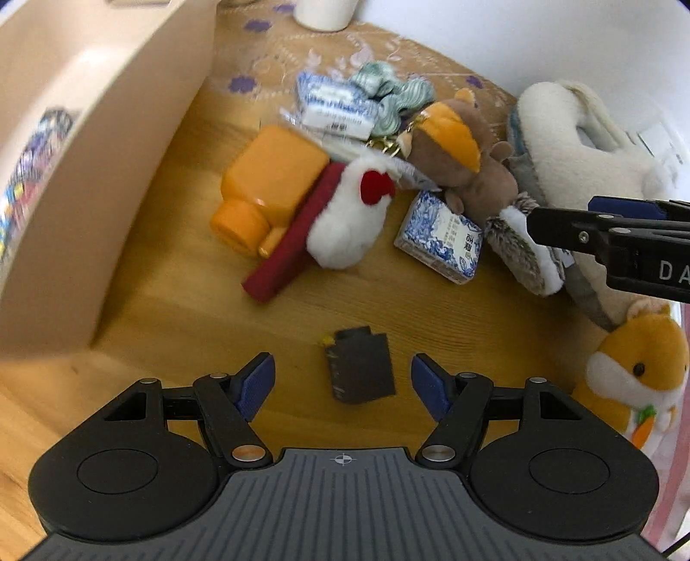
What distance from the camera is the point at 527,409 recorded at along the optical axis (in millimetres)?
71

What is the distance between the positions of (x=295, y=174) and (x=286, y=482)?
15.8cm

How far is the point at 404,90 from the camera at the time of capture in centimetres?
21.2

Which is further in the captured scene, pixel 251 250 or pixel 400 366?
pixel 400 366

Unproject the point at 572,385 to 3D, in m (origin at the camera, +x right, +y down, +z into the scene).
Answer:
(0.238, 0.106, 0.250)

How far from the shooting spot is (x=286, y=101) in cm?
22.5

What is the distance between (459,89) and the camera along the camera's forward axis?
0.932 feet

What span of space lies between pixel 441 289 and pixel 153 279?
0.199m

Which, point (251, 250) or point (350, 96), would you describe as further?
point (350, 96)

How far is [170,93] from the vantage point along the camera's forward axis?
0.137 metres

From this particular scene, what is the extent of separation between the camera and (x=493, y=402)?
3.33 inches

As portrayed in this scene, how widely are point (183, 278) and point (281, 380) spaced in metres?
0.087

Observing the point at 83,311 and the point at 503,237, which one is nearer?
the point at 83,311

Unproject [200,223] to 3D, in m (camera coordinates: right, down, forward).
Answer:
(-0.090, -0.038, 0.189)

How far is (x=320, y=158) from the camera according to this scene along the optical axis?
0.178 meters

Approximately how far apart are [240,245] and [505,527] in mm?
171

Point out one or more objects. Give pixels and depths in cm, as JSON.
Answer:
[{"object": "glossy orange bottle", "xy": [270, 185], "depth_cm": 16.8}, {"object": "flat dark card", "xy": [361, 366], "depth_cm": 18.0}]

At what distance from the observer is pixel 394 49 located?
27.4 cm
